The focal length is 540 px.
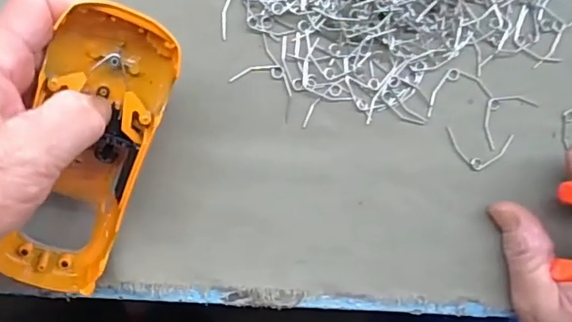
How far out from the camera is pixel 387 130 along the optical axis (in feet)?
0.986

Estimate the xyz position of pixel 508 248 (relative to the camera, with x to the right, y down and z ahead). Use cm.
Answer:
(11.7, 4.8, 30.6)

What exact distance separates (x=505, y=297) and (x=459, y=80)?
12.1 cm

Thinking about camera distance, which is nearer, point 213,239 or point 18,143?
point 18,143

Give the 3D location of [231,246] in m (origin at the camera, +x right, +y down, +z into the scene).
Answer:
(-0.030, 0.046, 0.286)

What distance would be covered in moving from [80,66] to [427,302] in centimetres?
22.1

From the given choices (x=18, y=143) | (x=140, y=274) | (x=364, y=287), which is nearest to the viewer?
(x=18, y=143)

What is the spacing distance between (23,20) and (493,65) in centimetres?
24.2

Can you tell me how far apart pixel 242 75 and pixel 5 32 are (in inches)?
4.87

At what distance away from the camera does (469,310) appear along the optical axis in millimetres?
314

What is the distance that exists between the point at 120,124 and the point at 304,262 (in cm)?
12.5

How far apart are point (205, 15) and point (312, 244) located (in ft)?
0.437

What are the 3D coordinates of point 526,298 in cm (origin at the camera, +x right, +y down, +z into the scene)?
(12.3, 7.2, 29.7)

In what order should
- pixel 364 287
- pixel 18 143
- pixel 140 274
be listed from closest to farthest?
pixel 18 143 < pixel 140 274 < pixel 364 287

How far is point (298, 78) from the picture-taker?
288mm

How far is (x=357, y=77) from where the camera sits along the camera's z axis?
0.295 metres

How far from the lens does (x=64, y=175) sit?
0.244 metres

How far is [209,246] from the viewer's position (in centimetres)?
28.2

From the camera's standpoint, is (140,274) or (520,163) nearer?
(140,274)

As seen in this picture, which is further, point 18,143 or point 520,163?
point 520,163

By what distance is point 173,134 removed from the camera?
27.4 centimetres

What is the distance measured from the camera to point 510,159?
314 mm

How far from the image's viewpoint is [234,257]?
28.5 cm
